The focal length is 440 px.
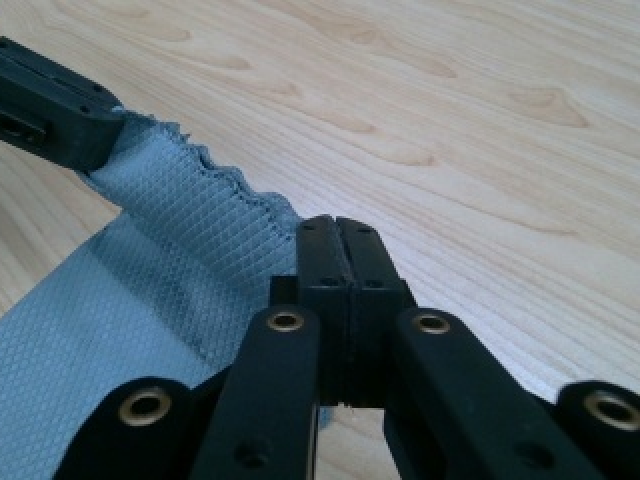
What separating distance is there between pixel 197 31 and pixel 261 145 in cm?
10.7

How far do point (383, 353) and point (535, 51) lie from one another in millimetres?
230

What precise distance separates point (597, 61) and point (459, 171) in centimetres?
10.9

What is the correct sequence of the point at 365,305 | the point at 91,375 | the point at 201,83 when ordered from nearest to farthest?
the point at 365,305, the point at 91,375, the point at 201,83

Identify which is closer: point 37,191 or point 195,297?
point 195,297

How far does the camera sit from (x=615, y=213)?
0.186 m

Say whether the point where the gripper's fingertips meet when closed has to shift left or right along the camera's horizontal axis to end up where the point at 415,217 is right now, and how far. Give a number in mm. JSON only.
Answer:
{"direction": "right", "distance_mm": 37}

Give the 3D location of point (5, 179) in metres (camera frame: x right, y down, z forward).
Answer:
(-0.157, -0.030, 0.207)

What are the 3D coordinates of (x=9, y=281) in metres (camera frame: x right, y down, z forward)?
(-0.133, 0.018, 0.178)

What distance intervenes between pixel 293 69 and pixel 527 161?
0.130 meters

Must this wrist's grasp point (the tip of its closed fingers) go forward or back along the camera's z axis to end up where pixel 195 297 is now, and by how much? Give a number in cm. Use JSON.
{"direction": "forward", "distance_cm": 5.9}

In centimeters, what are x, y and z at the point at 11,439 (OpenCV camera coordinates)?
(-10.8, 7.0, 14.5)

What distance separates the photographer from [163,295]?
17.3 centimetres

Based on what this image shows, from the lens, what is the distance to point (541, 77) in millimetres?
230

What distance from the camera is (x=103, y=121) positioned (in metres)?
0.130

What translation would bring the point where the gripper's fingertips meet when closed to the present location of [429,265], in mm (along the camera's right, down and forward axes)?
(40, 3, 63)

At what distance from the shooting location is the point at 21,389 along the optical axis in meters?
0.154

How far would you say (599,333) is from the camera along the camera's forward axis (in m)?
0.160

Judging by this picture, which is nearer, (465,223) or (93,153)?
(93,153)

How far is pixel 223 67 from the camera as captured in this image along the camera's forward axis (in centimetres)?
24.4

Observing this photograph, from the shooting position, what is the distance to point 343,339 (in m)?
0.077

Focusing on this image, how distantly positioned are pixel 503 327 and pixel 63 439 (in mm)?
161

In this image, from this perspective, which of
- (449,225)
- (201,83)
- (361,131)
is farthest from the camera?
(201,83)

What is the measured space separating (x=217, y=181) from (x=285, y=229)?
4.0 cm

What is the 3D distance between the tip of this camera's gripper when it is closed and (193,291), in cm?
8.2

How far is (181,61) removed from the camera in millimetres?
248
